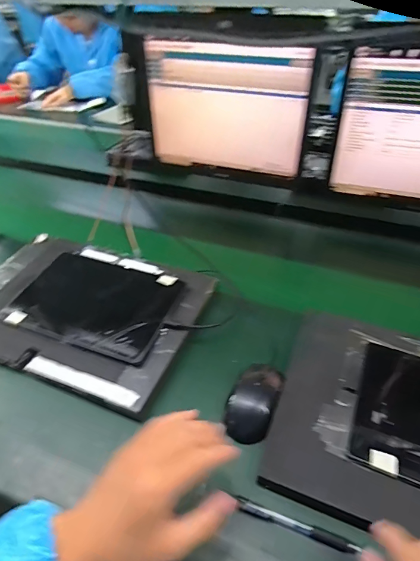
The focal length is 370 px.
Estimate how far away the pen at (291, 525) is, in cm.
38.9
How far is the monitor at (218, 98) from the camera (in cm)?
80.3
